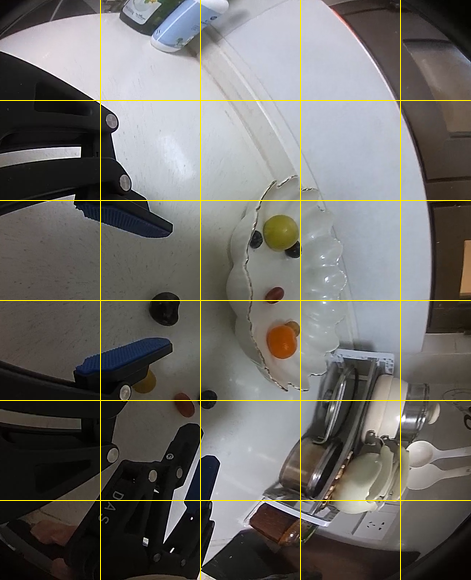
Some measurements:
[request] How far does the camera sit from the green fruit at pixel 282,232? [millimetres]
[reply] 278
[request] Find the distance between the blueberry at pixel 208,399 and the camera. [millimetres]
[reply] 223
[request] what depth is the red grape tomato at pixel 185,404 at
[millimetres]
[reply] 202
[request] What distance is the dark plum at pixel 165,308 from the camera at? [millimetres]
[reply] 184
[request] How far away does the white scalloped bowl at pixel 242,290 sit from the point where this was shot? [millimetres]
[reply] 192
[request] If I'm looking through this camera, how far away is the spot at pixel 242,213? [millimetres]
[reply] 286
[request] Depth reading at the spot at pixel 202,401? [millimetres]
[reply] 223
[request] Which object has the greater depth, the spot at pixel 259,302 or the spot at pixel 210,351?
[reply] spot at pixel 259,302
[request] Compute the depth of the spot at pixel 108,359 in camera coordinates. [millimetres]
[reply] 77
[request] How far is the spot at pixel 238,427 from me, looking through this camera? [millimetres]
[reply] 273
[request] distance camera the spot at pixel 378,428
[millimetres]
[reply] 310
